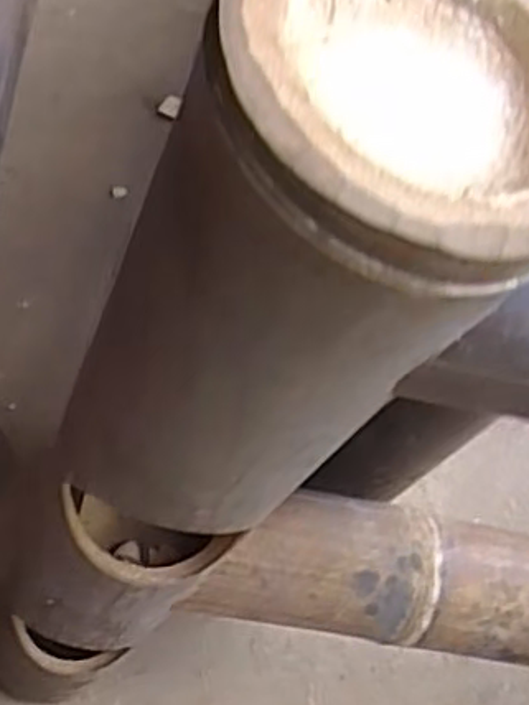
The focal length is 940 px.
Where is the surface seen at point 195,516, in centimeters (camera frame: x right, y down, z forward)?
(-1.9, 4.6, 26.2)

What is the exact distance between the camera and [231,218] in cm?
16.5

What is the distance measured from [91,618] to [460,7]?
282mm

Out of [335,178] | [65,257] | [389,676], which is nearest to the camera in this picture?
[335,178]

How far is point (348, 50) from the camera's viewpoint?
168mm

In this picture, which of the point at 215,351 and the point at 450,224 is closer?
the point at 450,224

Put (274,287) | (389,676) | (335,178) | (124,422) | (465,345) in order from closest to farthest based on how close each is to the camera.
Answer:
(335,178) < (274,287) < (465,345) < (124,422) < (389,676)

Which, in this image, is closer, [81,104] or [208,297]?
[208,297]

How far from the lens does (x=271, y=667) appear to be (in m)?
0.57

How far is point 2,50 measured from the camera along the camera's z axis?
721 millimetres

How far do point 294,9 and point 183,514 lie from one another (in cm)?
14.9

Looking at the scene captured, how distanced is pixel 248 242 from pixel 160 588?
0.20m

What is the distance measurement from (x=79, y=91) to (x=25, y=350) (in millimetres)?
252

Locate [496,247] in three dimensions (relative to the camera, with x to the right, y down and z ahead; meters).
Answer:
(0.037, -0.017, 0.150)

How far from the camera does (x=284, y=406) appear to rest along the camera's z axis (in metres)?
0.20

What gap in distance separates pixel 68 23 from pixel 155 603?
1.958ft

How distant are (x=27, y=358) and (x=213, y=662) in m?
0.24

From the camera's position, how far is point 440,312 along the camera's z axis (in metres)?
0.16

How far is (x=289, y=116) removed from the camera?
0.15 meters

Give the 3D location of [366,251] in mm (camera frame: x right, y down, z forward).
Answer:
(16, -16, 150)

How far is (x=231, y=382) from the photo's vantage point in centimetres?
20.0

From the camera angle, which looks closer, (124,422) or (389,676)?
(124,422)

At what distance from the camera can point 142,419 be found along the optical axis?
235 millimetres
